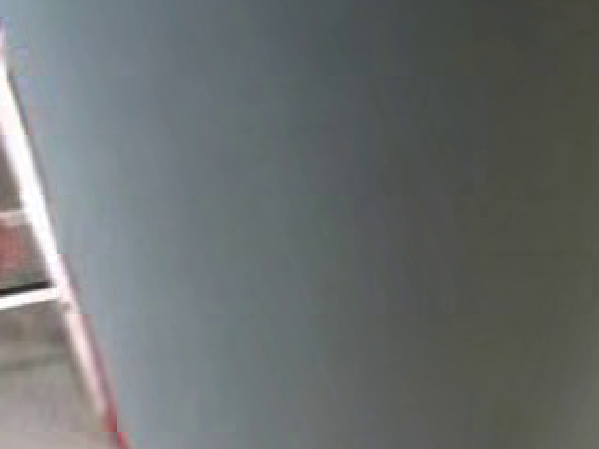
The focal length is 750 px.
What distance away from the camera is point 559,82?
1.48 inches

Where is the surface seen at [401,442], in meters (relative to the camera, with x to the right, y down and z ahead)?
(0.006, 0.014, 0.047)

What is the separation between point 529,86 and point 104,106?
0.02 metres

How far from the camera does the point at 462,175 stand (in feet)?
0.13

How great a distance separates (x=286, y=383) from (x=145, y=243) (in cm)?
1.2

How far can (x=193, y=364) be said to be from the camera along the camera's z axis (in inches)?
1.96

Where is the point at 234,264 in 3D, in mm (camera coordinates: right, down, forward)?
(-4, 2, 45)

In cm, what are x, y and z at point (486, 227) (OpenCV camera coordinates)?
(1.0, 0.0, 4.1)

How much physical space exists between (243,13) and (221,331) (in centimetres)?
1.9

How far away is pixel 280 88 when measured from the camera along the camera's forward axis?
0.04 meters

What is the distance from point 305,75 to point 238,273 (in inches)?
0.50

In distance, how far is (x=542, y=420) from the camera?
4.5cm

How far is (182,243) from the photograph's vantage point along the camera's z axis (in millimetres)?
46

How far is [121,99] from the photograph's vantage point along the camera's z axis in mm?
44

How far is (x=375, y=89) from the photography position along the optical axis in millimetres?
40

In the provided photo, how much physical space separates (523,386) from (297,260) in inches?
0.61

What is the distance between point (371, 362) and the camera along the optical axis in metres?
0.04
